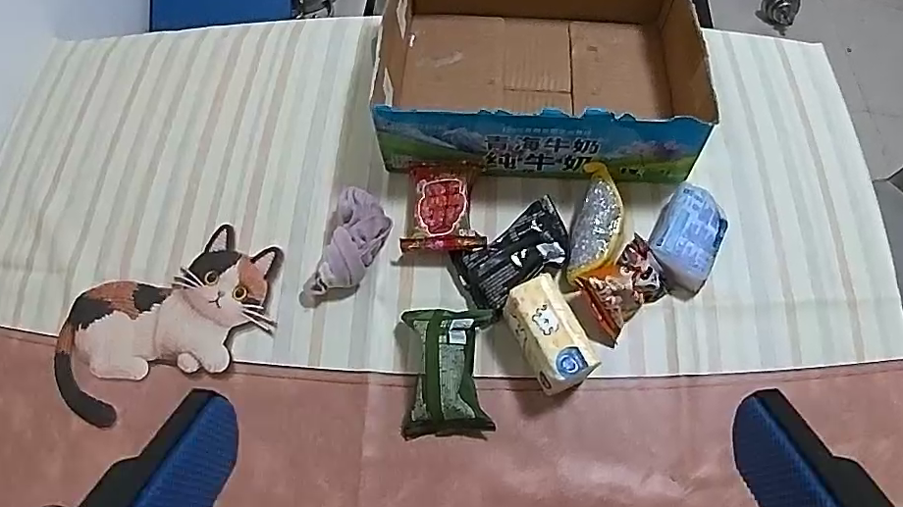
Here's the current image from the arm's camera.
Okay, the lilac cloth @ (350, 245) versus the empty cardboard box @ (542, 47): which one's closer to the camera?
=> Should be the lilac cloth.
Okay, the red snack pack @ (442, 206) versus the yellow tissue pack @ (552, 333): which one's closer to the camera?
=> Should be the yellow tissue pack.
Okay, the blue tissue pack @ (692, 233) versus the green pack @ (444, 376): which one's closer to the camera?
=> Should be the green pack.
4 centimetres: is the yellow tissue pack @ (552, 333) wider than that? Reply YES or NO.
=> YES
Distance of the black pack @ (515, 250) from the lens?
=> That's 585 millimetres.
